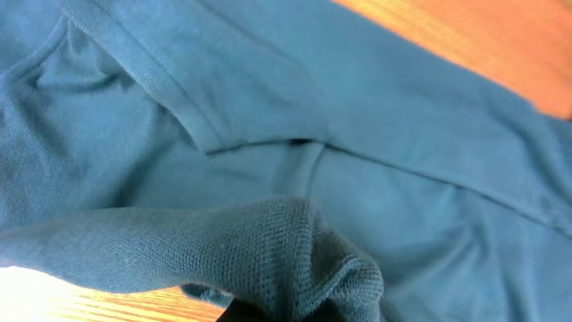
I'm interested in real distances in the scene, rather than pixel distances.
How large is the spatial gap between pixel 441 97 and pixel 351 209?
0.586ft

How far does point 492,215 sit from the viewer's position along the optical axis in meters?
0.356

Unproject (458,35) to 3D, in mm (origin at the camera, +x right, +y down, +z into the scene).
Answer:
(213, -157, 357)

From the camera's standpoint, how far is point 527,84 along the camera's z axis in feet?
1.299

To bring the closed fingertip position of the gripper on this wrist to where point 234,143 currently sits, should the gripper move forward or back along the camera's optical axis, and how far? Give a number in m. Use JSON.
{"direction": "forward", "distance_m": 0.158}

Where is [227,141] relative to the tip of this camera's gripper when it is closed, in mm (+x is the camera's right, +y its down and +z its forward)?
(-50, -51, 156)

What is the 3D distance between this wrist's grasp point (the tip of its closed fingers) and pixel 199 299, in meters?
0.169

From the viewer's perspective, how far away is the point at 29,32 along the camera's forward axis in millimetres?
210

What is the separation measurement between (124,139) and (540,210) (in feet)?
1.651

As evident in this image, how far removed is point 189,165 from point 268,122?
0.260 ft

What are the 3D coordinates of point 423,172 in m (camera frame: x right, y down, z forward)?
(0.153, 0.011, 0.323)

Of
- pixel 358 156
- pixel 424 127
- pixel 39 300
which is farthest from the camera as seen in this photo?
pixel 424 127

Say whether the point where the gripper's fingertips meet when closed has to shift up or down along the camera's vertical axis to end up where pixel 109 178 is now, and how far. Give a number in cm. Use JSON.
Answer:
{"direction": "up", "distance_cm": 2.1}

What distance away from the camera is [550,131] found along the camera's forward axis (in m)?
0.388

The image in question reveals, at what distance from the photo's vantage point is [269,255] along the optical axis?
7.9cm

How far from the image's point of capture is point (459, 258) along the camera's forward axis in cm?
33.3

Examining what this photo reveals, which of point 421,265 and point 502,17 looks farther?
point 502,17

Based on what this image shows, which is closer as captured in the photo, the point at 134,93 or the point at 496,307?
the point at 134,93

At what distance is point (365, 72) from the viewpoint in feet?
1.004

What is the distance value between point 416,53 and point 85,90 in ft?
1.088

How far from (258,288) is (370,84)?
281mm

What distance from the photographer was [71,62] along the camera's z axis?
0.217 meters

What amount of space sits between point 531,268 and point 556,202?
0.327 feet

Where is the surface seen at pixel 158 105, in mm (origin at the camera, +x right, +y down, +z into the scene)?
(-104, -45, 234)

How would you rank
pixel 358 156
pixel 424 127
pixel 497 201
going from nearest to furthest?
pixel 358 156 < pixel 424 127 < pixel 497 201

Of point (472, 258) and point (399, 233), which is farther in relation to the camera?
point (472, 258)

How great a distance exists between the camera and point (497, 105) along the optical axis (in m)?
0.372
